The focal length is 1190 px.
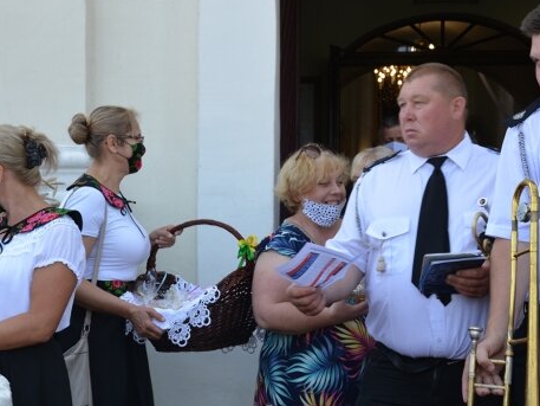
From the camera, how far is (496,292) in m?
4.07

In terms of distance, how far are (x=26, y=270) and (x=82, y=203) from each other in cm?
87

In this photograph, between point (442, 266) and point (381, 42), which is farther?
point (381, 42)

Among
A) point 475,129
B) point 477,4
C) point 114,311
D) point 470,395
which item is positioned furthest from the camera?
point 475,129

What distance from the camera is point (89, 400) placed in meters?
4.96

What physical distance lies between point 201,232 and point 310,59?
22.1 ft

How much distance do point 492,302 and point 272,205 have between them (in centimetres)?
199

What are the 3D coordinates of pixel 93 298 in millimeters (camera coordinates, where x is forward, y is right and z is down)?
(5082, -750, 408)

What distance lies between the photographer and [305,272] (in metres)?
4.42

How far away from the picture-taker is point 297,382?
5.14 m

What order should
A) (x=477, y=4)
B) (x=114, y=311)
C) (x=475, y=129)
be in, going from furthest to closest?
(x=475, y=129) → (x=477, y=4) → (x=114, y=311)

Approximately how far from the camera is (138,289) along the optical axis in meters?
5.37

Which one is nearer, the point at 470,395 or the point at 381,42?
the point at 470,395

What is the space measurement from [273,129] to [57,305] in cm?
192

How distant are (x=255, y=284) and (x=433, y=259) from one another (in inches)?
46.4

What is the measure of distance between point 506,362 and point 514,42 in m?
9.15

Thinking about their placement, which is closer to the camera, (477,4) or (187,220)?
(187,220)

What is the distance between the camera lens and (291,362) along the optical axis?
16.9 feet

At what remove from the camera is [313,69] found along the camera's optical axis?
12.5 m

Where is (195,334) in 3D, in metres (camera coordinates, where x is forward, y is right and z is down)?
(5.18, -0.32, 0.57)

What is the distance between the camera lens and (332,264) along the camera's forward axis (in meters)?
4.39

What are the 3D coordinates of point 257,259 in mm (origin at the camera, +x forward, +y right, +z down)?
(5122, -56, 243)

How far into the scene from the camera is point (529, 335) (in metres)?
3.68
